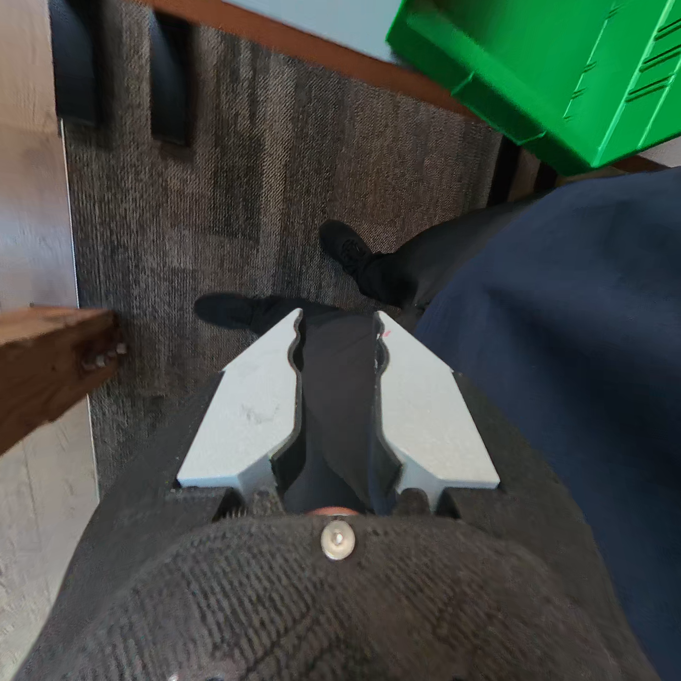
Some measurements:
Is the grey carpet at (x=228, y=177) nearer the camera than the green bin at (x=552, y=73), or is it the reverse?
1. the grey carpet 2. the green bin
2
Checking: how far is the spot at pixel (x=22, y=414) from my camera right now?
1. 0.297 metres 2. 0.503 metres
2
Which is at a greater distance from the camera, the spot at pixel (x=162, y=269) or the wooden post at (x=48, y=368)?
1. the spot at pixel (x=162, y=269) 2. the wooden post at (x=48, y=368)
1
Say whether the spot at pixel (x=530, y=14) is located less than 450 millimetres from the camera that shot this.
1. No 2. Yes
2
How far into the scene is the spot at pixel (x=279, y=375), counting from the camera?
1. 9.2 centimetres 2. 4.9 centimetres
1
